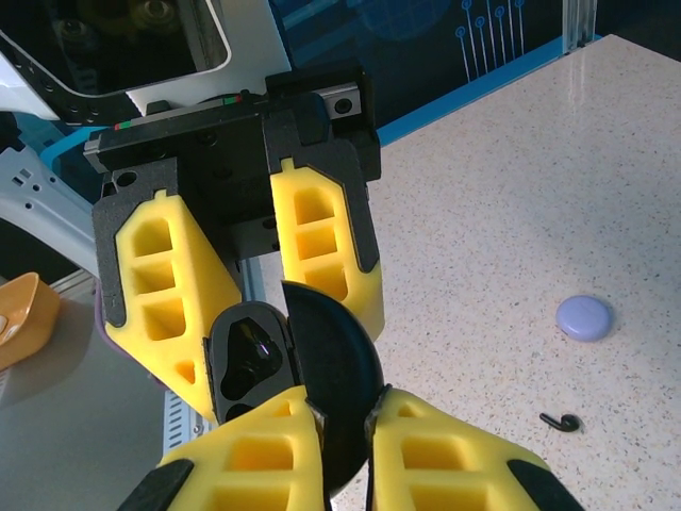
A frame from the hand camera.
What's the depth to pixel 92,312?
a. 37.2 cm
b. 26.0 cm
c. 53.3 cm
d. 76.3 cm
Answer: d
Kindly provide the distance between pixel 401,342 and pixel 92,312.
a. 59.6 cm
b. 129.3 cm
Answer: a
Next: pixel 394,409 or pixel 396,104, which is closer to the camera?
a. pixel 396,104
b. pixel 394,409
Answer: b
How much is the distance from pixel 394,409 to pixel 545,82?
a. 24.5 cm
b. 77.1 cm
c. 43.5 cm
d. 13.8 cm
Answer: b
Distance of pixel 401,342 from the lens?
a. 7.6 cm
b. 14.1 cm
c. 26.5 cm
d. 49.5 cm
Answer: d
